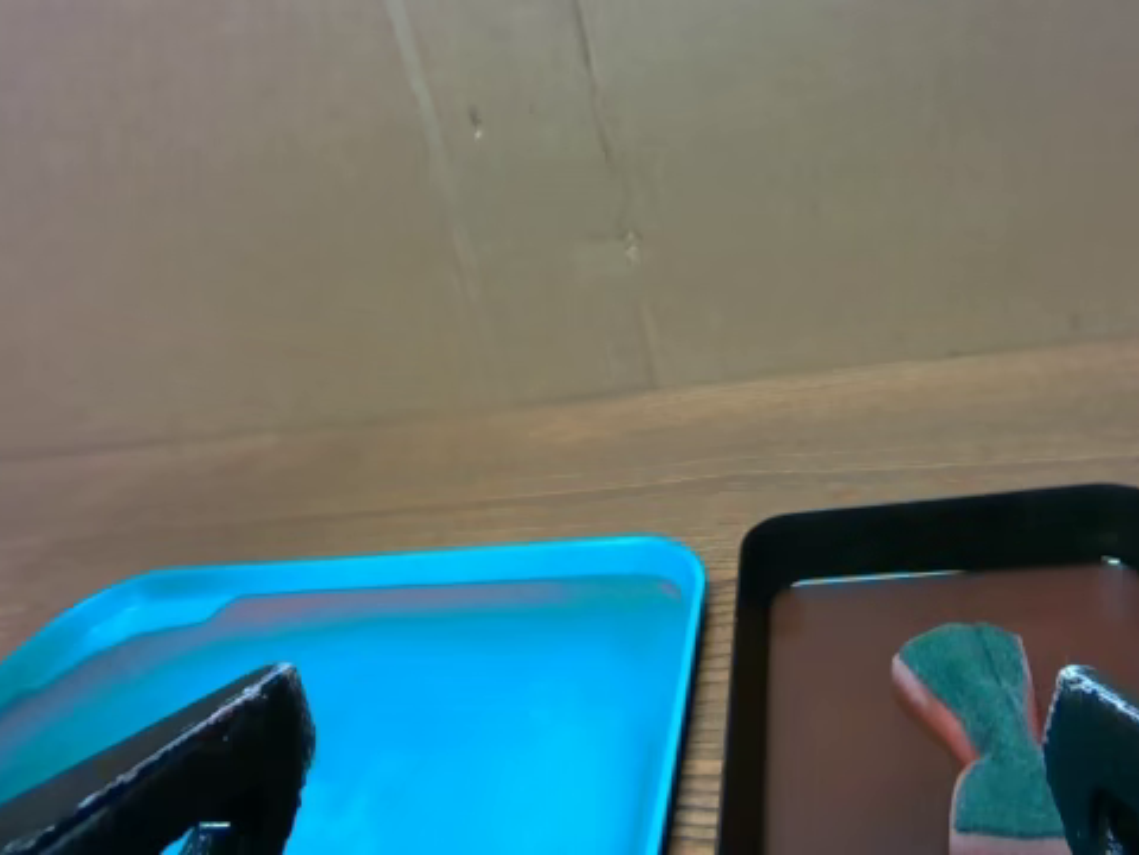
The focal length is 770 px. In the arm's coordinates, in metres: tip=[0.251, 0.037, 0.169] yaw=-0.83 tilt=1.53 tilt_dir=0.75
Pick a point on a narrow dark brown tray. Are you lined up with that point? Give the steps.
Narrow dark brown tray: pixel (1095, 526)
Spot straight below the gripper: below the image
Error right in the image ~ 0.164 m
Error up in the image ~ 0.223 m
Image right, in the arm's axes = (cos(yaw), sin(yaw)) = (cos(-0.83), sin(-0.83)) = (0.675, -0.738)
Image up, in the arm's axes = (-sin(yaw), cos(yaw)) = (0.738, 0.675)
Move = error right * image right + error up * image up = 0.164 * (0.675, -0.738) + 0.223 * (0.738, 0.675) = (0.275, 0.029) m
Target = tip + move = (0.251, 0.037) + (0.275, 0.029) = (0.526, 0.066) m
Length of the move = sqrt(0.275**2 + 0.029**2) = 0.277 m
Lined up (within 0.02 m)? 0.277 >= 0.02, so no
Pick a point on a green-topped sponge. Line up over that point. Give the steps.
Green-topped sponge: pixel (962, 685)
Spot straight below the gripper: below the image
Error right in the image ~ 0.077 m
Error up in the image ~ 0.138 m
Image right, in the arm's axes = (cos(yaw), sin(yaw)) = (cos(-0.83), sin(-0.83)) = (0.675, -0.738)
Image up, in the arm's axes = (-sin(yaw), cos(yaw)) = (0.738, 0.675)
Move = error right * image right + error up * image up = 0.077 * (0.675, -0.738) + 0.138 * (0.738, 0.675) = (0.154, 0.036) m
Target = tip + move = (0.251, 0.037) + (0.154, 0.036) = (0.405, 0.073) m
Length of the move = sqrt(0.154**2 + 0.036**2) = 0.158 m
Lined up before the move (within 0.02 m)? 0.158 >= 0.02, so no
